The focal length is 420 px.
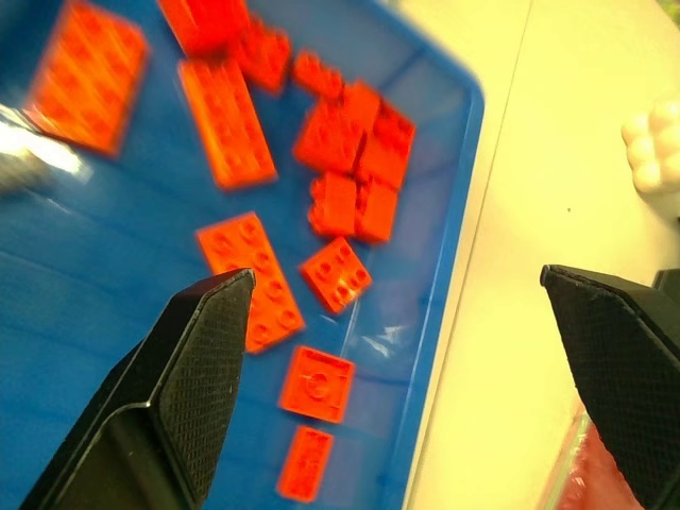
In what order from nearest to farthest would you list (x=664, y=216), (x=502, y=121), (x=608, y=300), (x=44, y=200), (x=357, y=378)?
(x=608, y=300), (x=44, y=200), (x=357, y=378), (x=502, y=121), (x=664, y=216)

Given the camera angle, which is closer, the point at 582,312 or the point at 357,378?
the point at 582,312

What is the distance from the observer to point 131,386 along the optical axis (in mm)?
59

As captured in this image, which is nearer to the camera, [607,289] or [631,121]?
[607,289]

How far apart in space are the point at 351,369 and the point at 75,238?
5.51 inches

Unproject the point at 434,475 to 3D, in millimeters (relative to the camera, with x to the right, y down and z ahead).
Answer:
(58, 132, 248)

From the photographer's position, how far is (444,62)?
24.5 cm

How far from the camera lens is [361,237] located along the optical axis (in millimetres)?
239

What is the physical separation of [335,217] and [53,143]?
0.13 meters

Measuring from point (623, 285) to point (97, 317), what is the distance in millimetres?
178

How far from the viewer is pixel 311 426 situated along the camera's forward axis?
207 mm

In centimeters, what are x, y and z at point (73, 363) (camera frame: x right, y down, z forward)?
(-10.3, 4.3, 16.2)

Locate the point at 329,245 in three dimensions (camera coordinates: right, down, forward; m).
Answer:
(-0.003, -0.005, 0.227)

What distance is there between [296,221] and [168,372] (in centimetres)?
16.9

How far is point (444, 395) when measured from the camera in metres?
0.27

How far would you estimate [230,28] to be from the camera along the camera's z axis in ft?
0.65

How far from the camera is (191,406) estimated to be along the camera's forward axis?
0.07m

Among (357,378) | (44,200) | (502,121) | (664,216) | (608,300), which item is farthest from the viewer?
(664,216)

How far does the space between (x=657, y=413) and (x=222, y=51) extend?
8.55 inches

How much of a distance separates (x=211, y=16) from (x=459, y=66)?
14.1 cm

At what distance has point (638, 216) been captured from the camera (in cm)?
44.6

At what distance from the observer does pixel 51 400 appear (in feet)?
0.51

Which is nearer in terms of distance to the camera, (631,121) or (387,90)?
(387,90)
